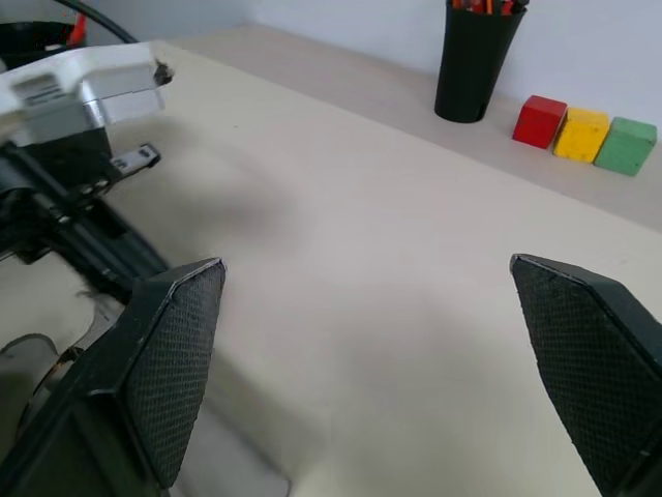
Estimate the distance between the camera and the point at (x=627, y=341). Tell me briefly.
=> Its depth is about 6.3 cm.
Tell me the distance from the viewpoint to the point at (x=562, y=147). Tell me briefly.
=> The camera is 42.5 cm from the point at (x=562, y=147).
Please report the distance between the lens and the point at (x=22, y=155). Tell me briefly.
=> Around 15.8 cm.
is the camera less than 10 cm away from the point at (x=179, y=379)
Write 1 for yes and 0 for no.
=> 1
